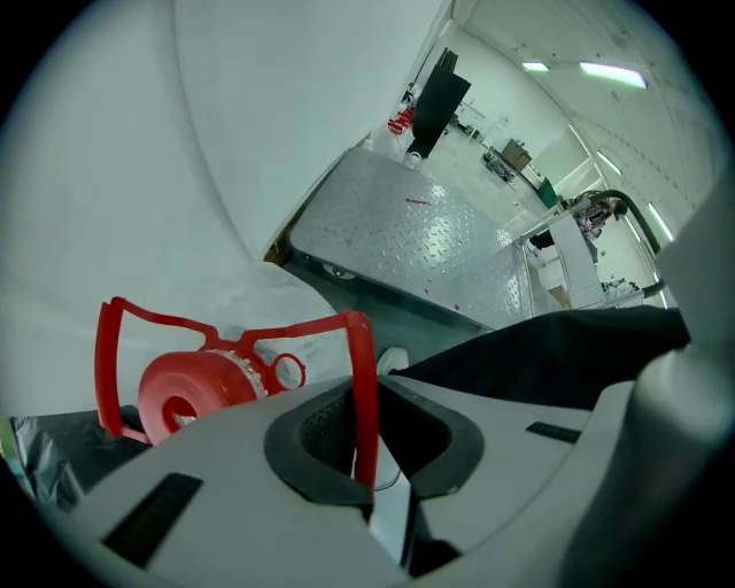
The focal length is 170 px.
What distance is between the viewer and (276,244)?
1.618ft

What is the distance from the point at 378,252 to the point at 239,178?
1.294 feet

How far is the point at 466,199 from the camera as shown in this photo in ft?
5.81

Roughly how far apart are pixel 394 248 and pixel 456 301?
0.27m

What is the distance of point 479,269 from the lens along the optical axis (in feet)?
2.07

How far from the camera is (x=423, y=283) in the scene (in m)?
0.53

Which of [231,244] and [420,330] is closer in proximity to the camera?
[231,244]

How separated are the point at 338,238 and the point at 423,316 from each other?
44.8cm

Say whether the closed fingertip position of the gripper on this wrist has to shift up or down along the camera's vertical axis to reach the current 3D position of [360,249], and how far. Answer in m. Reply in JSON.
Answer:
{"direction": "up", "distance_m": 0.185}

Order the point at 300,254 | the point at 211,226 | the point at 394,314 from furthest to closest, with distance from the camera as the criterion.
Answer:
the point at 394,314
the point at 300,254
the point at 211,226

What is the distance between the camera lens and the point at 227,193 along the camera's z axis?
0.24m

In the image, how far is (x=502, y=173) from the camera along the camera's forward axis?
280.3 centimetres

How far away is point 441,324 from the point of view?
698 millimetres

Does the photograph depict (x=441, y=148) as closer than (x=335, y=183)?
No

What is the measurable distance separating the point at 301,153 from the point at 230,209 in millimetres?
272

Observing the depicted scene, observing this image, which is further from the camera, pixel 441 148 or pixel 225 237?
pixel 441 148

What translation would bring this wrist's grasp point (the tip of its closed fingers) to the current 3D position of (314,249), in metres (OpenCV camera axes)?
(-0.152, -0.177, 0.352)

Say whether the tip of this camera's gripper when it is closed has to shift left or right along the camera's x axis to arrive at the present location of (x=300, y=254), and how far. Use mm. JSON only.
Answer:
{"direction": "left", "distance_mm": 192}

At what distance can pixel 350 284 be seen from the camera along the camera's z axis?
0.64m

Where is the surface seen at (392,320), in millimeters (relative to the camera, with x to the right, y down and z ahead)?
(98, 100, 646)

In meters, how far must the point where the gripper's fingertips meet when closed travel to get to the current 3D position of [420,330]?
0.60

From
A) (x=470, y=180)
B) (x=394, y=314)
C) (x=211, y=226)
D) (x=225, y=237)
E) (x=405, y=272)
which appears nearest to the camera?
(x=211, y=226)

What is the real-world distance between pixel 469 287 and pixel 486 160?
14.589 ft

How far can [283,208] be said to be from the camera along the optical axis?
447mm

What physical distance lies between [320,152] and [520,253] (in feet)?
3.66

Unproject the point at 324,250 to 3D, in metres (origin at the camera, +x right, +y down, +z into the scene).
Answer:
(-0.116, -0.121, 0.470)

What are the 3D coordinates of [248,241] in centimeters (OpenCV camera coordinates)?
(-28.2, -12.7, 36.3)
